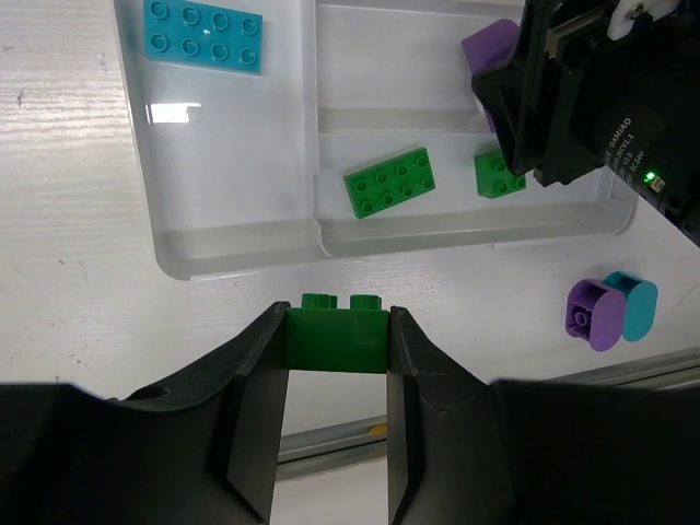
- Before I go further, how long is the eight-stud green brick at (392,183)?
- About 65 mm
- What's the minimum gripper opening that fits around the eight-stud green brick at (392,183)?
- About 32 mm
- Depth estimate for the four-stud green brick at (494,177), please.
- About 323 mm
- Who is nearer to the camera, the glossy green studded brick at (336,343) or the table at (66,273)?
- The glossy green studded brick
